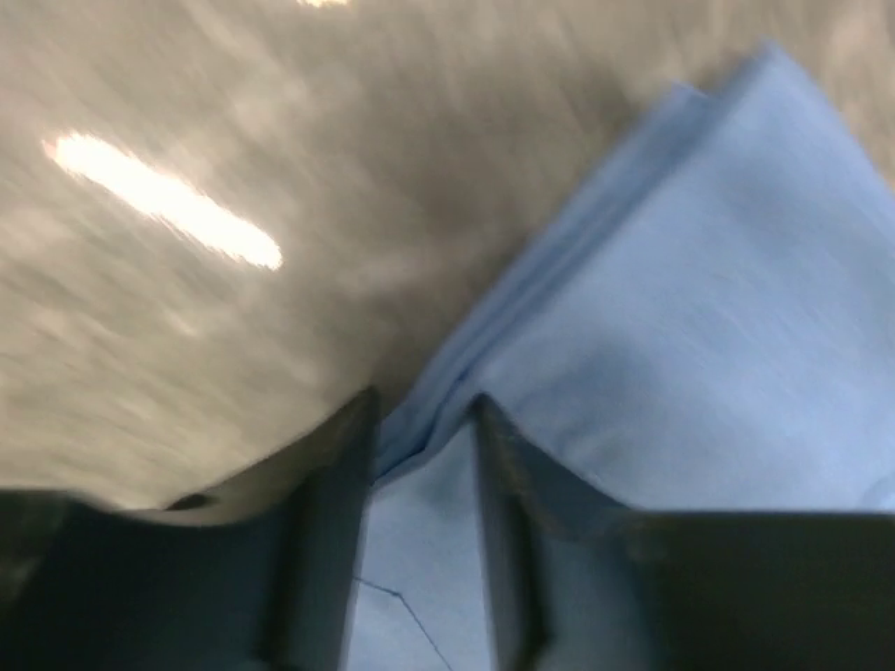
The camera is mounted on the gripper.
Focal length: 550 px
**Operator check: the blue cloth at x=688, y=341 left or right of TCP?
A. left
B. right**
B

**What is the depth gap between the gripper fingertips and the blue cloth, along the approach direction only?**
12 mm

